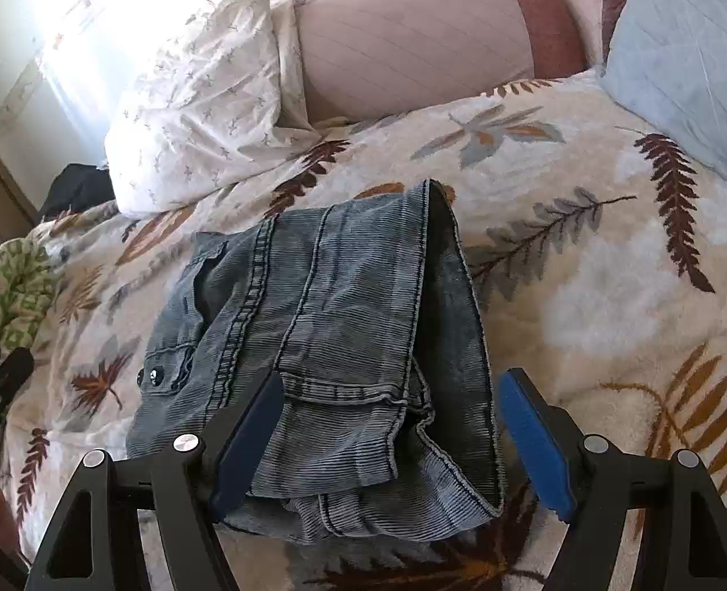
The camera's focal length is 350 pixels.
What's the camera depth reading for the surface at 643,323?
approximately 0.158 metres
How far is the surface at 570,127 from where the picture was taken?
approximately 0.302 metres
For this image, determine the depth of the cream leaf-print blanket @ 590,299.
approximately 0.184 metres
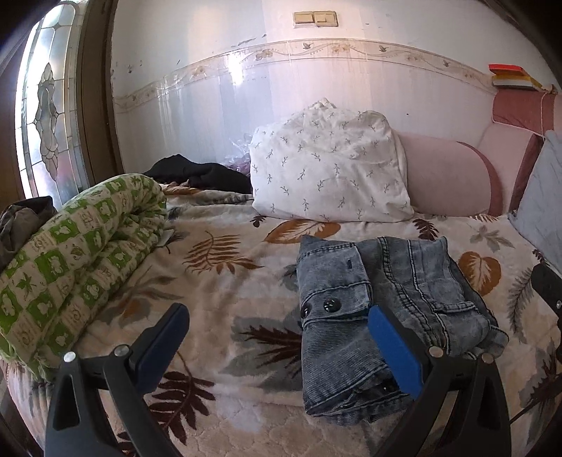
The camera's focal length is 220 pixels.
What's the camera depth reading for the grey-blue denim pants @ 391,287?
approximately 0.189 metres
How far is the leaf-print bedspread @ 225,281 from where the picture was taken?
approximately 0.300 metres
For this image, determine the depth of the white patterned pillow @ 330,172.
approximately 0.430 metres
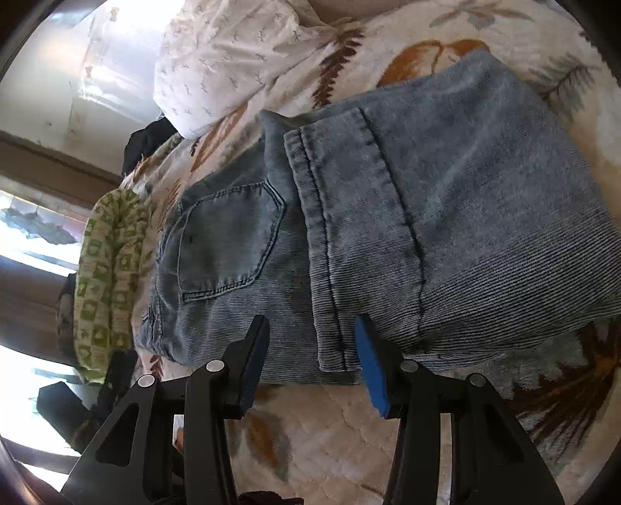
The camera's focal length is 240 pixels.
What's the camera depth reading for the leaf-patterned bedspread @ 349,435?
approximately 0.118 metres
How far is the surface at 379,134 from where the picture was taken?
approximately 0.133 metres
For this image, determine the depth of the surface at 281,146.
approximately 0.172 metres
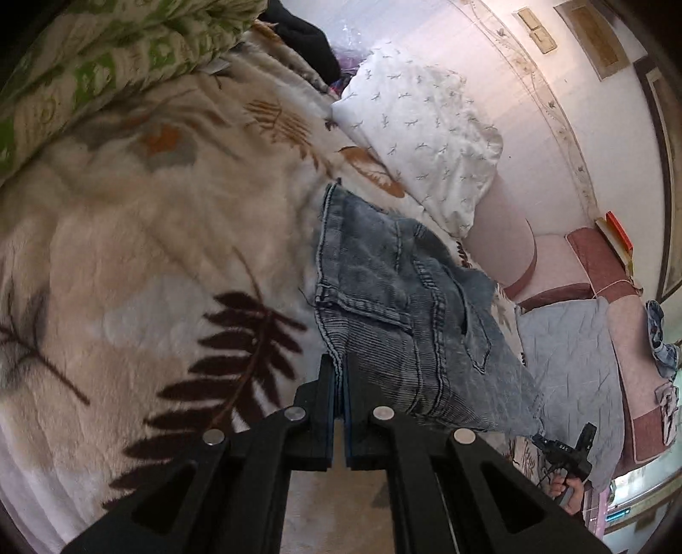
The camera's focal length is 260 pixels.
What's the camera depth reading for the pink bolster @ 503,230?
approximately 0.608 metres
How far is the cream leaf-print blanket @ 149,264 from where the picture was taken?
approximately 0.096 metres
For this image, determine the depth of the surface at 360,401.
approximately 0.085 metres
